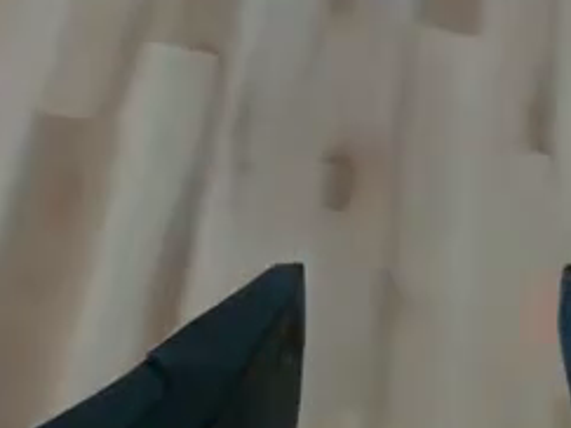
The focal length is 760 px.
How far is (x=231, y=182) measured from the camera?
0.371m

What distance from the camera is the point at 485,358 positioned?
359 millimetres

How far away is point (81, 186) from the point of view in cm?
36.3

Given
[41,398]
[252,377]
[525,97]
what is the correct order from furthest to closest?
1. [525,97]
2. [41,398]
3. [252,377]

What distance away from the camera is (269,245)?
14.34 inches

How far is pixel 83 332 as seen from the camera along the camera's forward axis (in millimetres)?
345

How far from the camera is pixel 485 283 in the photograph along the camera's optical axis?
370 millimetres

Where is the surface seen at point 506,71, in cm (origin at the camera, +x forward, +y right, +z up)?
(40.5, 12.2, 7.8)

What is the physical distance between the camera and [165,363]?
3.01 inches

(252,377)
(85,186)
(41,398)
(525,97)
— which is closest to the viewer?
(252,377)

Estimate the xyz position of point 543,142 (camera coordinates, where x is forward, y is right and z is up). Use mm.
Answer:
(395, 139, 38)

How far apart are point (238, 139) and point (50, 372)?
134 mm

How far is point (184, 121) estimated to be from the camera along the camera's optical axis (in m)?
0.377

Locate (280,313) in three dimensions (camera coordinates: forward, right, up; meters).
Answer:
(0.089, 0.000, -0.011)

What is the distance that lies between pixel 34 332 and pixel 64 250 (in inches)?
1.48

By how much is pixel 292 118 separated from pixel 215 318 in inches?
11.89

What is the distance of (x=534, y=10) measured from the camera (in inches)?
16.52

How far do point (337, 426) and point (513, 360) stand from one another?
91mm

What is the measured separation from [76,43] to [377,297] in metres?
0.192

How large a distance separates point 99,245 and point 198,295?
5.0 cm

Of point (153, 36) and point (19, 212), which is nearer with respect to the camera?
point (19, 212)

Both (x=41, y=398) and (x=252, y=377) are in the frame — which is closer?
(x=252, y=377)
